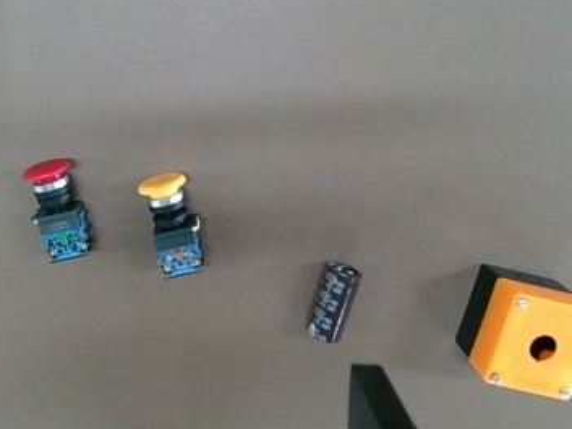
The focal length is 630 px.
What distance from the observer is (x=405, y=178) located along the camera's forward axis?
534 millimetres

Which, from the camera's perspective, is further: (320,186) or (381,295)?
(381,295)

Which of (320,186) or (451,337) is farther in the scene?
(451,337)

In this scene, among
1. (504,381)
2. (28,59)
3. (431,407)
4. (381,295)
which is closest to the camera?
(28,59)

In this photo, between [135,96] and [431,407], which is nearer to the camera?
[135,96]

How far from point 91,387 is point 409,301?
29.0 centimetres

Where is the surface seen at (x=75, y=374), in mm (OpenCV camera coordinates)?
(-187, 142, 554)

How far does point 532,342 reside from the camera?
1.706 feet

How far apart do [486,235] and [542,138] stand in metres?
0.092

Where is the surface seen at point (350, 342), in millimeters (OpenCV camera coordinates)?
(55, 111, 573)

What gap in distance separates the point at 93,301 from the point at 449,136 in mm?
330

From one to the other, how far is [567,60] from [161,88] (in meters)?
0.327

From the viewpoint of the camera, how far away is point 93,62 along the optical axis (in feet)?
1.557

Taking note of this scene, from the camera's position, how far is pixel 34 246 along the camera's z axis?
0.514 meters

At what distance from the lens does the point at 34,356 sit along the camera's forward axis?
54.4 centimetres

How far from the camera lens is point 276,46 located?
1.602 feet

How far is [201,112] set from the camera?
0.497 metres

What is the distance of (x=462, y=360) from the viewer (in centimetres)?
59.1

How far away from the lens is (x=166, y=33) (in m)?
0.475

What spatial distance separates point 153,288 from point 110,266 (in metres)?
0.041

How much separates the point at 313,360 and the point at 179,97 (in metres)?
0.260

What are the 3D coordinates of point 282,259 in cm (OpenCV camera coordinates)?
(-0.4, 3.8, 54.3)

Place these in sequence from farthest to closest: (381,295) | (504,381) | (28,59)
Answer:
(381,295)
(504,381)
(28,59)
